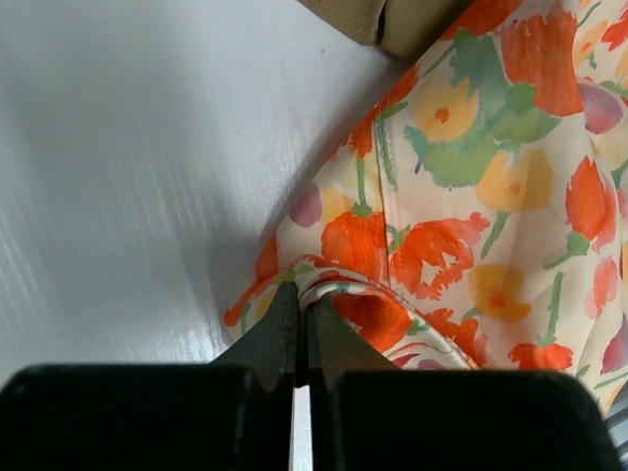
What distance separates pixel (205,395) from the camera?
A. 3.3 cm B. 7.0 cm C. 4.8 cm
A.
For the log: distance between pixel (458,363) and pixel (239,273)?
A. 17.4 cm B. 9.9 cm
B.
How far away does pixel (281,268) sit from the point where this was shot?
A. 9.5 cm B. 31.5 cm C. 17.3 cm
C.
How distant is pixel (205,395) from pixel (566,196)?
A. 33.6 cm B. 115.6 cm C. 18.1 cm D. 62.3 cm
C.
